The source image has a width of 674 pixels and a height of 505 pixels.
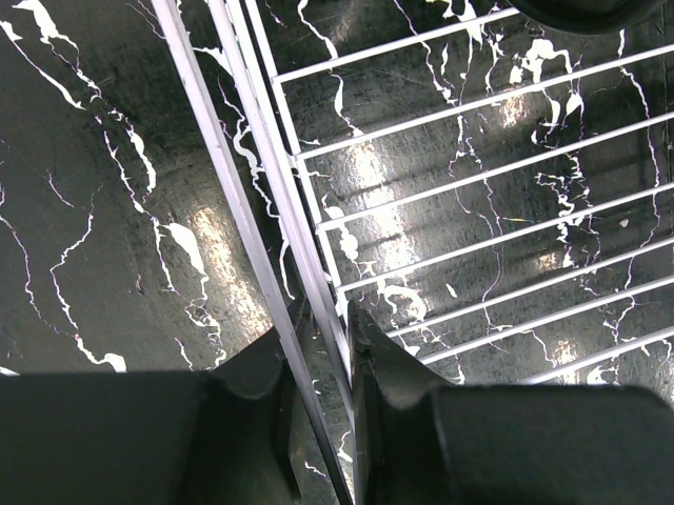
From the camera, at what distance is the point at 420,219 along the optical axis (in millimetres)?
202

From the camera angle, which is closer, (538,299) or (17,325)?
(17,325)

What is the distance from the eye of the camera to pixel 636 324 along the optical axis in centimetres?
24.3

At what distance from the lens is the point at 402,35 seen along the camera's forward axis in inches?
6.89

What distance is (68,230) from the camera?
17.7cm

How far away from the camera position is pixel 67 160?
0.169 m

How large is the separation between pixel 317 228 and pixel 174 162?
69 mm

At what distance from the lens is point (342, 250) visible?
20.0 centimetres

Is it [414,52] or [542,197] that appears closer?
[414,52]

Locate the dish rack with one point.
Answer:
(277, 158)

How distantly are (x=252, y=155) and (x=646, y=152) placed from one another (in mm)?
199

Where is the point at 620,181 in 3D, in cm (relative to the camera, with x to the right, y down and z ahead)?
(14.8, -3.9, 21.3)

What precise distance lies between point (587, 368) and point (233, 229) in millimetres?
223

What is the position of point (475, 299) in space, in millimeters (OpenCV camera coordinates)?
(74, 23, 220)

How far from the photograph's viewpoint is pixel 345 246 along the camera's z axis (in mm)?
200

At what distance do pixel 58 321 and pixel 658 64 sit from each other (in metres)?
0.311

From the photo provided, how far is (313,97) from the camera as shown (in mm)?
177

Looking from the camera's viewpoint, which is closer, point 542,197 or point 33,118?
point 33,118
